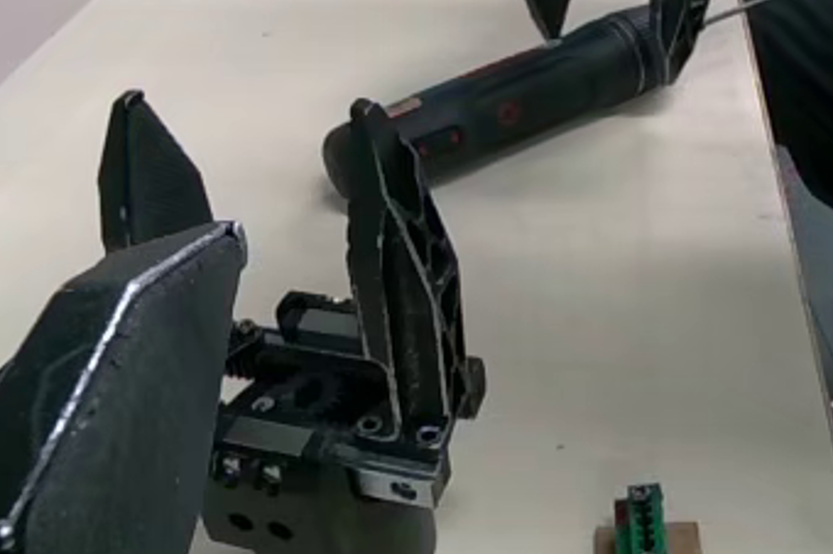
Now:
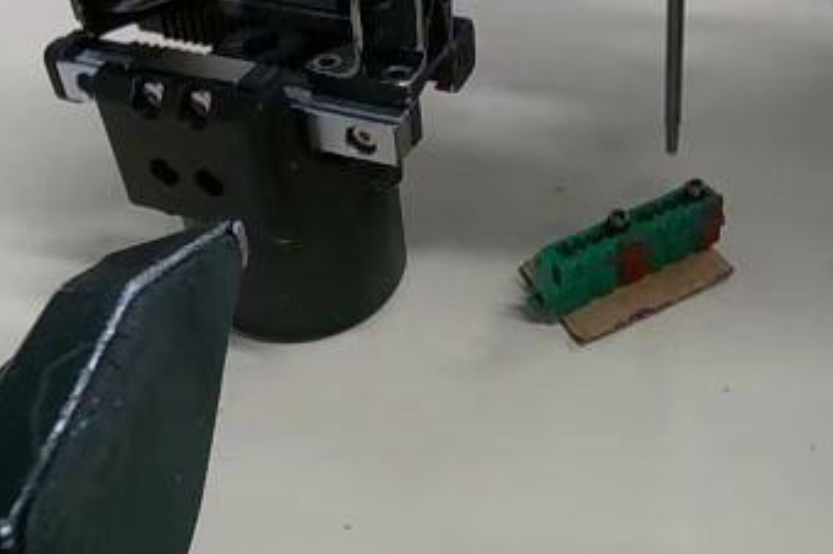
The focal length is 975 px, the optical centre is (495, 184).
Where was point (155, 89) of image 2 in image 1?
[233, 463]
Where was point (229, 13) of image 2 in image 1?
[277, 360]
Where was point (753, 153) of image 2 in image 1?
[722, 395]
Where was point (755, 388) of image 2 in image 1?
out of view
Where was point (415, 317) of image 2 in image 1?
out of view
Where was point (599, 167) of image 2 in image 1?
[589, 421]
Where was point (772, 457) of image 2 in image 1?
out of view
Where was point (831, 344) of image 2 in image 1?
out of view
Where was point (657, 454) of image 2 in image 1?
out of view
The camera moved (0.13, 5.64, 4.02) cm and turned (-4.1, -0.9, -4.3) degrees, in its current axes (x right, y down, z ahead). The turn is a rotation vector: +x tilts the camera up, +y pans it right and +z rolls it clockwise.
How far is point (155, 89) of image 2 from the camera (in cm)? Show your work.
In image 1: (233, 463)
Lens distortion: small
With the camera's turn undone = (233, 463) rotated by (4.1, 0.9, 4.3) degrees = (236, 369)
Disparity in y = 369 - 89 = 280 px
Pixels from centre = 369 - 184 = 185 px
Depth = (focal length * move down - pixels from centre * move ahead) / disparity = (975 * 5.64 - 185 * 4.02) / 280 = (5499 - 743.7) / 280 = 4755.3 / 280 = 17.0 cm
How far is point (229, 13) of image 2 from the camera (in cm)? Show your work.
In image 1: (277, 360)
Lens distortion: small
With the camera's turn undone = (277, 360) rotated by (4.1, 0.9, 4.3) degrees = (285, 272)
Disparity in y = 272 - 13 = 259 px
Pixels from centre = 272 - 184 = 88 px
Depth = (focal length * move down - pixels from centre * move ahead) / disparity = (975 * 5.64 - 88 * 4.02) / 259 = (5499 - 353.76) / 259 = 5145.24 / 259 = 19.9 cm
